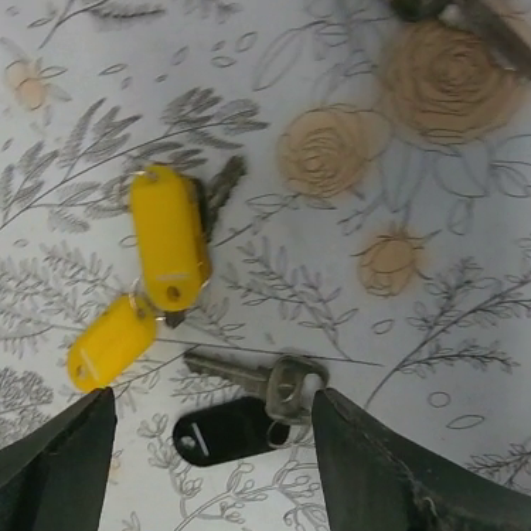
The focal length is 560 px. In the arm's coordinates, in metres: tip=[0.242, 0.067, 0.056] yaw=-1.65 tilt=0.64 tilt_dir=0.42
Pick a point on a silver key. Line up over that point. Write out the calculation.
Silver key: pixel (276, 385)
Going straight down, the gripper lands at: (264, 341)
Offset right in the picture ≈ 0.005 m
Offset up in the picture ≈ -0.015 m
Picture right, in the arm's axes = (cos(yaw), sin(yaw)) = (cos(-1.65), sin(-1.65)) = (-0.079, -0.997)
Picture up, in the arm's axes = (-sin(yaw), cos(yaw)) = (0.997, -0.079)
Move = offset right × picture right + offset up × picture up = 0.005 × (-0.079, -0.997) + (-0.015) × (0.997, -0.079) = (-0.015, -0.004) m
Target = tip + move = (0.242, 0.067) + (-0.015, -0.004) = (0.227, 0.063) m
Length of the move = √((-0.015)² + (-0.004)²) = 0.016 m
Lined up before moving (within 0.02 m)? 0.016 < 0.02, so yes
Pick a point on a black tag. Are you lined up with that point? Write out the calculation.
Black tag: pixel (232, 431)
Going straight down, the gripper lands at: (264, 341)
Offset right in the picture ≈ -0.010 m
Offset up in the picture ≈ -0.035 m
Picture right, in the arm's axes = (cos(yaw), sin(yaw)) = (cos(-1.65), sin(-1.65)) = (-0.079, -0.997)
Picture up, in the arm's axes = (-sin(yaw), cos(yaw)) = (0.997, -0.079)
Move = offset right × picture right + offset up × picture up = -0.010 × (-0.079, -0.997) + (-0.035) × (0.997, -0.079) = (-0.034, 0.013) m
Target = tip + move = (0.242, 0.067) + (-0.034, 0.013) = (0.208, 0.080) m
Length of the move = √((-0.034)² + 0.013²) = 0.036 m
Lined up (within 0.02 m)? 0.036 ≥ 0.02, so no
